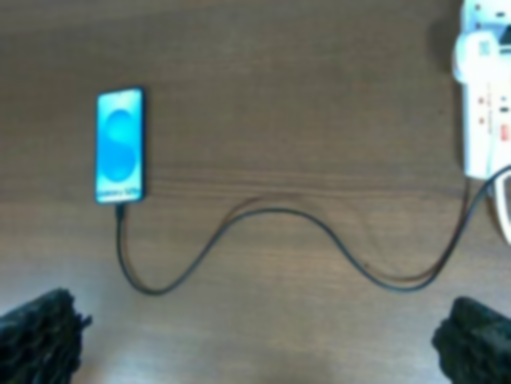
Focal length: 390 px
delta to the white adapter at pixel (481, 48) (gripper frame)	22 cm right / 2 cm up / 34 cm forward.
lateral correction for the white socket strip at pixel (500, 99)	Right.
